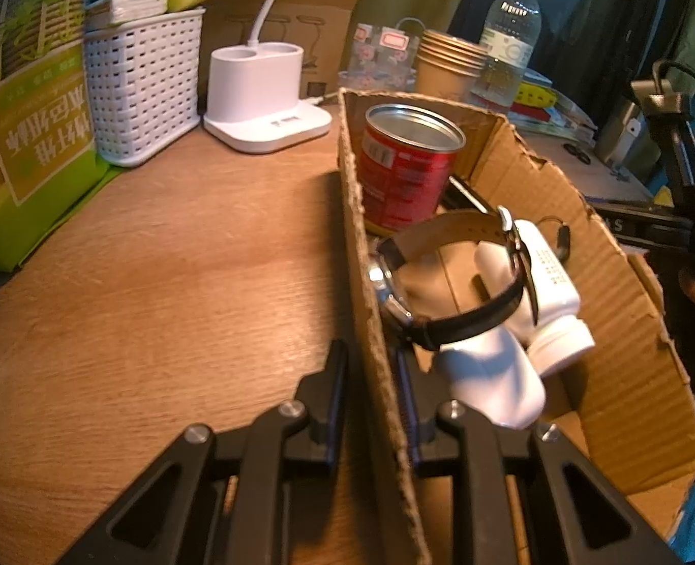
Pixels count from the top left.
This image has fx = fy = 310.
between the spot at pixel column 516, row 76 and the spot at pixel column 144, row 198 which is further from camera the spot at pixel column 516, row 76
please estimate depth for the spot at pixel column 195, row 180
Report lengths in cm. 19.4 cm
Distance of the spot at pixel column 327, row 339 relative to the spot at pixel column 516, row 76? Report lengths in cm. 34.9 cm
